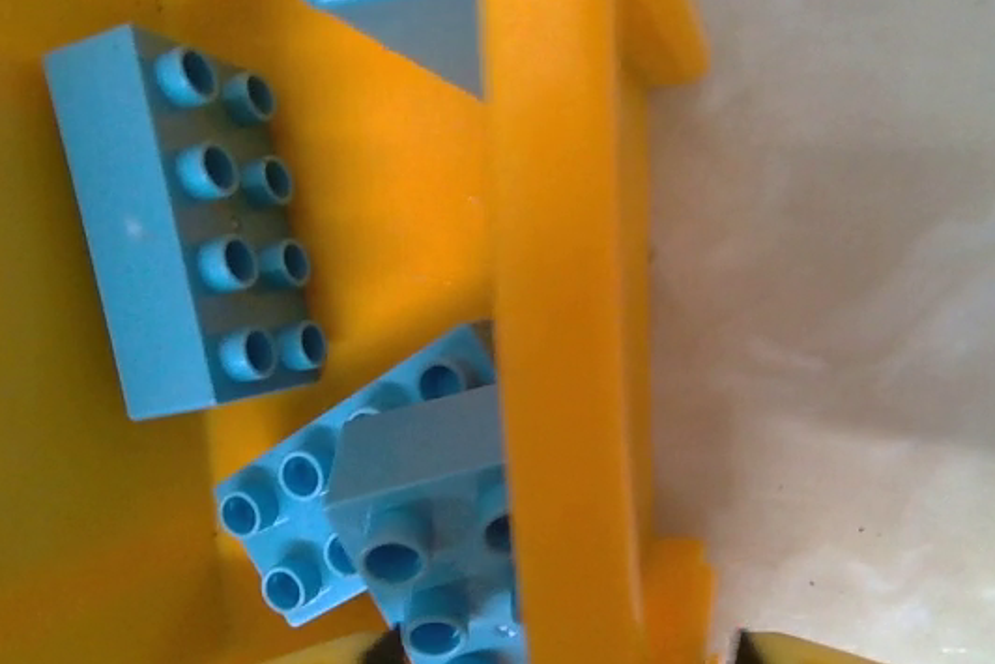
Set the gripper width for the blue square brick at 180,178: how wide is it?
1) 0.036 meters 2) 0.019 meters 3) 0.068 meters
1) 0.036 meters
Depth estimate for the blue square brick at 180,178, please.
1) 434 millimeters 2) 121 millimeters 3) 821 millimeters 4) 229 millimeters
2) 121 millimeters
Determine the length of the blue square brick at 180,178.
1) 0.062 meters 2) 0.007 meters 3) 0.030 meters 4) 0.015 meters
1) 0.062 meters
